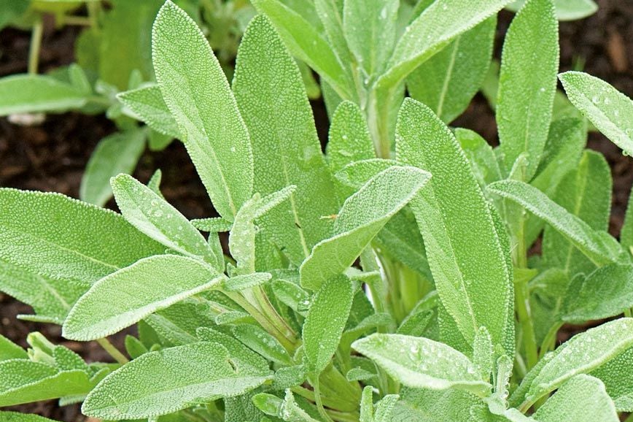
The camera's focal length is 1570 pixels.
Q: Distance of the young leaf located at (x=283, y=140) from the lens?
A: 0.568 metres.
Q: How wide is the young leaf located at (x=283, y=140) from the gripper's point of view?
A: 0.024 metres.
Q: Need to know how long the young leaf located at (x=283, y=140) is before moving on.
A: 0.088 metres.
